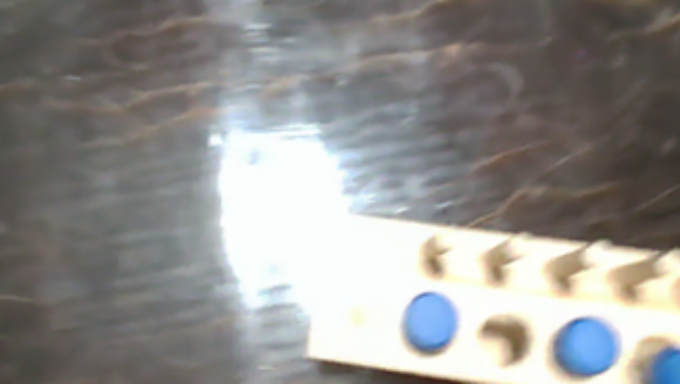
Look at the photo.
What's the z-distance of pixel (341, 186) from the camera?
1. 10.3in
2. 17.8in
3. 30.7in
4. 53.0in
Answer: 2. 17.8in
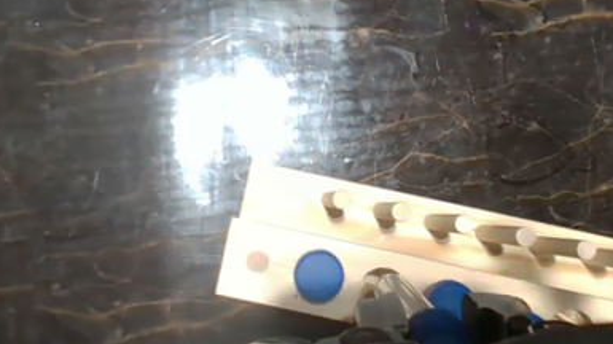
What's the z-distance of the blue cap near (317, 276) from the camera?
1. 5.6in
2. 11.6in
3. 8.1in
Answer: 2. 11.6in
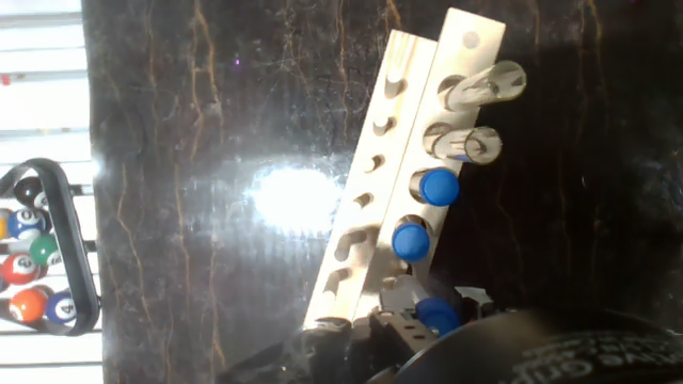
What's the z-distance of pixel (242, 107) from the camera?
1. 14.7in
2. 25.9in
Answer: 1. 14.7in
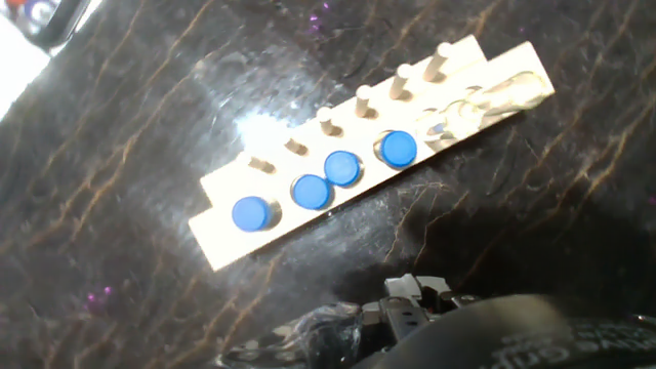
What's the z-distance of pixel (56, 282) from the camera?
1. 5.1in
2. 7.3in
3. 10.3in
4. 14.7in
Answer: 4. 14.7in
